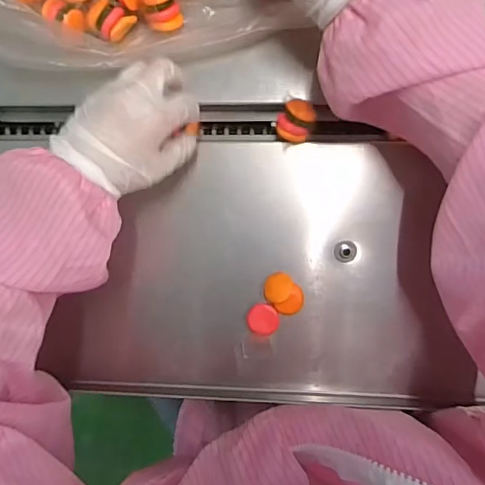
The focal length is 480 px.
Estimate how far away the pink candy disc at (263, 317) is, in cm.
43.8
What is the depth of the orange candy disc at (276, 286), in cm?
43.3
